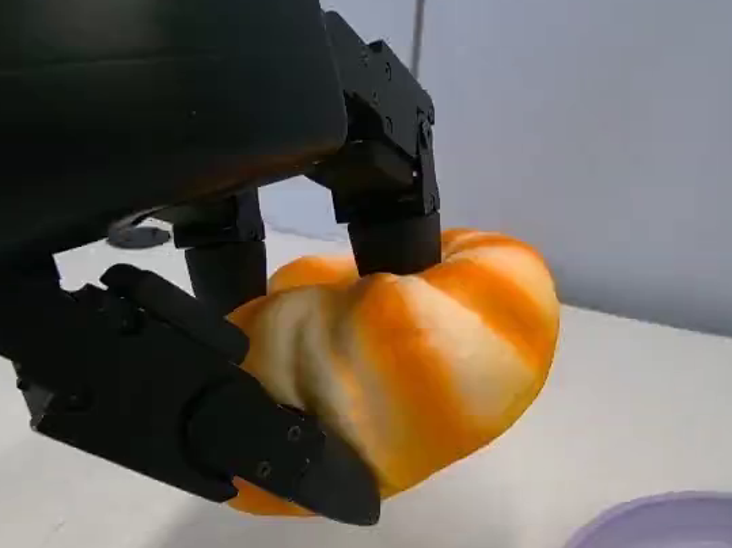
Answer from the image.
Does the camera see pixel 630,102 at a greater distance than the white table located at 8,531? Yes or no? yes
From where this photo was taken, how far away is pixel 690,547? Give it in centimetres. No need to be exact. 21 cm
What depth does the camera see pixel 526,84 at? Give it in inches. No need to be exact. 16 in
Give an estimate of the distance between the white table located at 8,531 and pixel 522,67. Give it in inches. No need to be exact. 16 in
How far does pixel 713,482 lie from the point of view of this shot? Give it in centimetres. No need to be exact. 27 cm
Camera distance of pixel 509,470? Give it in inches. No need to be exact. 11 in
